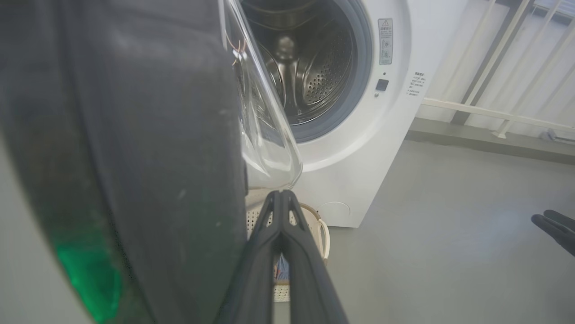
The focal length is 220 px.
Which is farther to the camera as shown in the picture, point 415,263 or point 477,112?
point 477,112

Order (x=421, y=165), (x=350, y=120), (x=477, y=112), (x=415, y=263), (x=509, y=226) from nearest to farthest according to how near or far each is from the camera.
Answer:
1. (x=350, y=120)
2. (x=415, y=263)
3. (x=509, y=226)
4. (x=421, y=165)
5. (x=477, y=112)

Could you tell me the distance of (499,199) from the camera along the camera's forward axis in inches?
38.10

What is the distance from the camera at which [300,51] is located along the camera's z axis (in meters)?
0.681

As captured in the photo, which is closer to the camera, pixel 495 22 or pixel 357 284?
pixel 357 284

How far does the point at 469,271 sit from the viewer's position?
644 millimetres

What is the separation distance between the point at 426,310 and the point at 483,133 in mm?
1436

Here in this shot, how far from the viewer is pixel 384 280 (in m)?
0.590

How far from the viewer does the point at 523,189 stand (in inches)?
41.70

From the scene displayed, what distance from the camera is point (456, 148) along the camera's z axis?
1364 mm

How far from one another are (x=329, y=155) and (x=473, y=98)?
54.53 inches

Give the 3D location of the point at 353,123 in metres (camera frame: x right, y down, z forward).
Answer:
(0.155, -0.075, 0.514)

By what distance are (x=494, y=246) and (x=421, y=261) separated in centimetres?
32.6

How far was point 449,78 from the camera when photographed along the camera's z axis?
131.9 centimetres

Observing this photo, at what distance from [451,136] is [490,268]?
0.941 meters

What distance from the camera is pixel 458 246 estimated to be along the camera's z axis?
2.353ft

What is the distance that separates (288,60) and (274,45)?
0.061 meters

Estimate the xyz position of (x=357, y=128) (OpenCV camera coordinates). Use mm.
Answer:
(165, -65, 520)

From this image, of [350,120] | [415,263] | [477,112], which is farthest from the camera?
[477,112]

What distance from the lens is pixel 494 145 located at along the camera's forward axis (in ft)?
4.444

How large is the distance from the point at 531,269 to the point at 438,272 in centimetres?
36.1

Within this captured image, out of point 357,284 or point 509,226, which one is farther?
point 509,226

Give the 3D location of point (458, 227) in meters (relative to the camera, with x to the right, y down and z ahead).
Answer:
(0.628, 0.257, 0.795)
